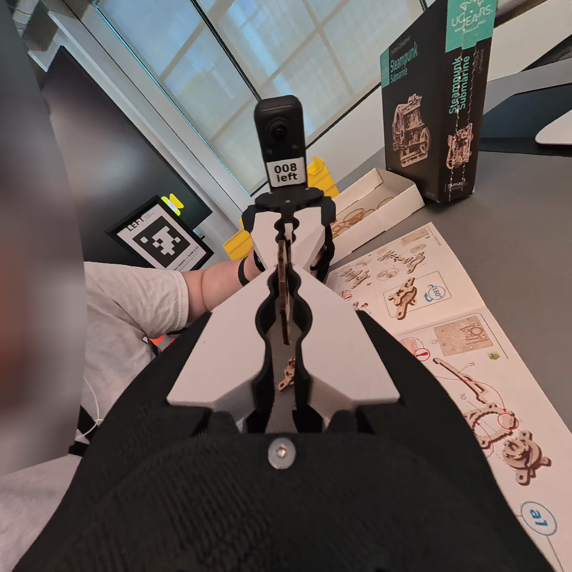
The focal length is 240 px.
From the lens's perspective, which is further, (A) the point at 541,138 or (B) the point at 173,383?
(A) the point at 541,138

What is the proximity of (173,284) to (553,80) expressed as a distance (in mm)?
652

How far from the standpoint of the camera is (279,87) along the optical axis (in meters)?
2.424

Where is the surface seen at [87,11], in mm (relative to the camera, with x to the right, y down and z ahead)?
(-1771, -2448, 2140)

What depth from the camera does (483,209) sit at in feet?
0.791

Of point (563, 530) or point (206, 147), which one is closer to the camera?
point (563, 530)

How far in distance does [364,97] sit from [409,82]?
110.38 inches

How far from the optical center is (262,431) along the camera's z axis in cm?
21.9

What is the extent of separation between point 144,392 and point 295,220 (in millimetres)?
174

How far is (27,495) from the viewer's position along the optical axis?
0.777 feet

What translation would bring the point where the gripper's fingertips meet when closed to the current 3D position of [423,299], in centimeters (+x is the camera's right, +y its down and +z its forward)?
(11.4, 2.4, 4.2)

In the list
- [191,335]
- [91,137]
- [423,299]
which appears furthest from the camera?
[91,137]

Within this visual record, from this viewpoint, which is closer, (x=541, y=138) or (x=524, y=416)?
(x=524, y=416)

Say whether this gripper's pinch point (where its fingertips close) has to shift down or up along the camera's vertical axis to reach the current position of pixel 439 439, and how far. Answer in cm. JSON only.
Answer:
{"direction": "down", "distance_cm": 4.9}

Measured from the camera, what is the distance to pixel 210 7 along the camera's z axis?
215.6 centimetres

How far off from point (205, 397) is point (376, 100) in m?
3.122

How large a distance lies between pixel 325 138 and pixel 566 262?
2.880m

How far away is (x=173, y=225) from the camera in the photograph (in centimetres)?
98.2

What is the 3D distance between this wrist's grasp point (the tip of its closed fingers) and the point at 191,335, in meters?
0.081

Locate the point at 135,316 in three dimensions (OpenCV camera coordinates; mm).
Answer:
(-260, 52, 416)

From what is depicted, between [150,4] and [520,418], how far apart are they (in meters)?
3.560

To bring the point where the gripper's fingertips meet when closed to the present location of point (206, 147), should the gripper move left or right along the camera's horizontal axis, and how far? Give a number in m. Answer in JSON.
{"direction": "left", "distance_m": 0.878}

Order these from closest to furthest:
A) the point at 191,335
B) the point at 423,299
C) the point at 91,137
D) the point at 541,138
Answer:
the point at 191,335, the point at 423,299, the point at 541,138, the point at 91,137

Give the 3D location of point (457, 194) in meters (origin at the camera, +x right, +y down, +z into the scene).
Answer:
(0.189, -0.101, 0.265)

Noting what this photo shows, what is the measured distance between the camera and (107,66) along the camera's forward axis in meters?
2.139

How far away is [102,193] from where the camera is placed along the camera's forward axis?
4.586ft

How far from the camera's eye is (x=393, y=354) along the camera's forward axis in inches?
3.03
